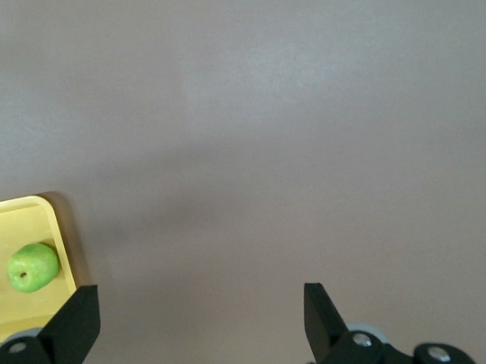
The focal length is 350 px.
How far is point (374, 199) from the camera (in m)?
0.620
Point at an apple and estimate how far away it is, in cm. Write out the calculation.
Pixel: (31, 267)
Endpoints: (16, 251), (48, 283)
Apparent size = √((48 - 16)² + (283 - 251)²) = 45 px
True size ≈ 7.7 cm
Distance = focal length · true size / apparent size = 350 · 7.7 / 45 = 59.9 cm
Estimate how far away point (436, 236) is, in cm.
62.8
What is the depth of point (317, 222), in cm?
63.0
